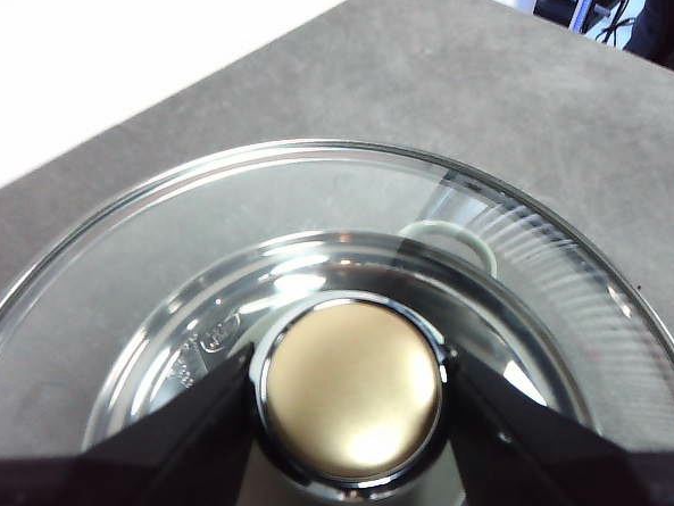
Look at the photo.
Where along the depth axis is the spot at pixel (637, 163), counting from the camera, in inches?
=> approximately 21.9 in
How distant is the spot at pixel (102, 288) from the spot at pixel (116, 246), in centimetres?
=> approximately 1.6 cm
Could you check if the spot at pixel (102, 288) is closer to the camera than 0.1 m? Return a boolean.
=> false
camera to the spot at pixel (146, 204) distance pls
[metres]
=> approximately 0.187 m
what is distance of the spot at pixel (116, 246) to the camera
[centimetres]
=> approximately 18.6 cm
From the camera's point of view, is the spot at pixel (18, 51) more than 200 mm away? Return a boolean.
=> true
